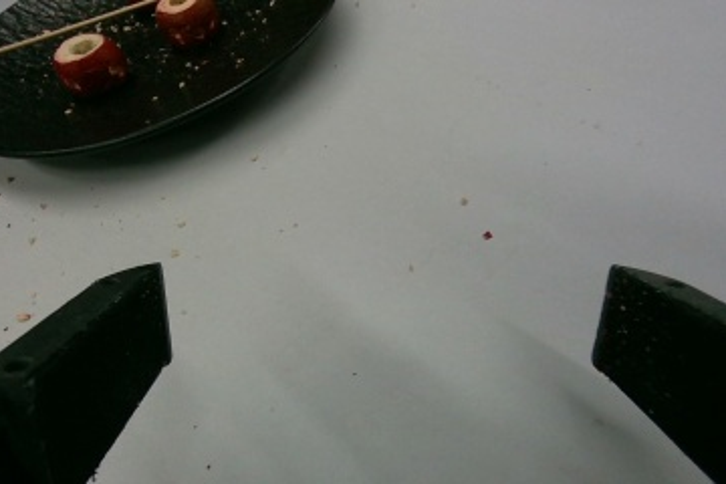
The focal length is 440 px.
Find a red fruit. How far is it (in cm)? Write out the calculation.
Position in the image: (89, 61)
Edges: (62, 78), (119, 49)
Span in pixels = sqrt((119 - 62)**2 + (78 - 49)**2) = 64 px
True span ~ 2.9 cm
Distance = focal length * true span / span in pixels = 440 * 2.9 / 64 = 19.9 cm
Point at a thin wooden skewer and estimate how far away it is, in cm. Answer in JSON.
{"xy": [93, 21], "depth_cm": 25.2}
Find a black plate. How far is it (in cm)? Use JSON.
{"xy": [9, 111], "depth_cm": 20.6}
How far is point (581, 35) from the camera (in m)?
0.189
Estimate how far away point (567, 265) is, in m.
0.127
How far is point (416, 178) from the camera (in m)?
0.157
